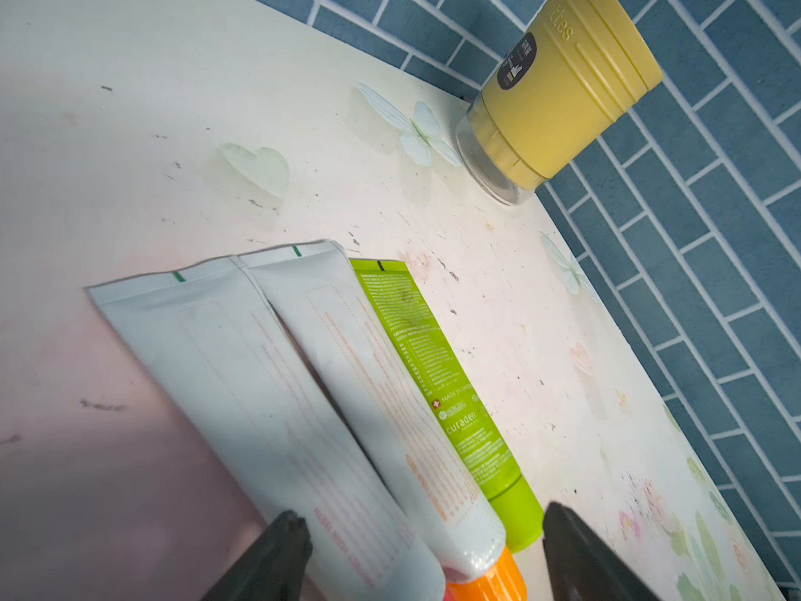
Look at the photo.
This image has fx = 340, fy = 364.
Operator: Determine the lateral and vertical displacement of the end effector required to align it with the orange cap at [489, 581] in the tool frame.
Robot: 2.3 cm to the right and 5.3 cm down.
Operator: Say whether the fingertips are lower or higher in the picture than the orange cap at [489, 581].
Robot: Higher.
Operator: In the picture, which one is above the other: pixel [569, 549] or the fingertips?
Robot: The fingertips.
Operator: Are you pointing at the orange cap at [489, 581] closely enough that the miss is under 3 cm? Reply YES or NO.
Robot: NO.
